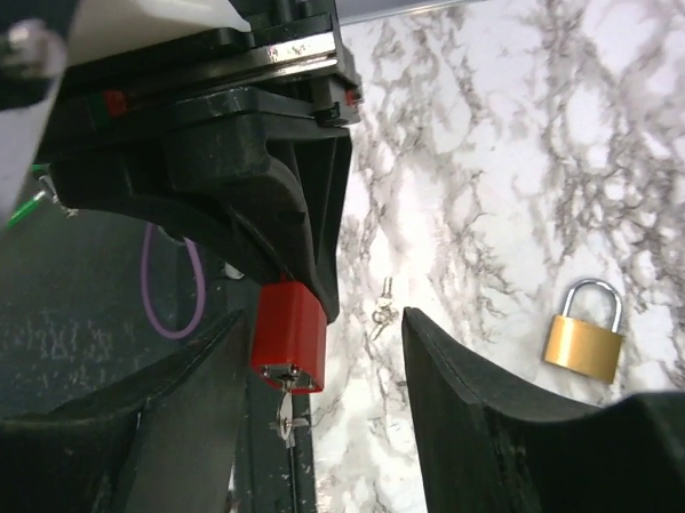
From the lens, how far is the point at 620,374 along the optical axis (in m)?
0.443

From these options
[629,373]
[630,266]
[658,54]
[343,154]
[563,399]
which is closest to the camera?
[563,399]

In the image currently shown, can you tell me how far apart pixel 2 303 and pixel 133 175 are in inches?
24.42

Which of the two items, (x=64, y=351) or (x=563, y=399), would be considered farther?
(x=64, y=351)

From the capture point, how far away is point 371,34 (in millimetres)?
604

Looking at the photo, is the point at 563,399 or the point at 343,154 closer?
the point at 563,399

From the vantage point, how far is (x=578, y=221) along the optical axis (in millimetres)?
493

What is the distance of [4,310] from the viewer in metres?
0.570

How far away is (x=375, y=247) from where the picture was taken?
0.519 metres

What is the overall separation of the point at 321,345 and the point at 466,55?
1.734 feet

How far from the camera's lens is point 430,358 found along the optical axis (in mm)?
99

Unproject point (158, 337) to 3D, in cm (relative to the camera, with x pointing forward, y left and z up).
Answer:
(52.8, 21.7, -9.6)

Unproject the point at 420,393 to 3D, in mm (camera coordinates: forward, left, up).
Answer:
(114, -20, -35)

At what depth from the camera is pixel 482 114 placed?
546 millimetres

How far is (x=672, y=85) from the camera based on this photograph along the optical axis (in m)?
0.520

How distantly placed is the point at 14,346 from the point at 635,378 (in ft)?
2.325

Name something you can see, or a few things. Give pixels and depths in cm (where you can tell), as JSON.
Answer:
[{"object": "small silver key", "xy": [284, 414]}, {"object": "brass padlock", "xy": [584, 342], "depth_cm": 44.2}]

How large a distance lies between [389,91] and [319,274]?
0.464m
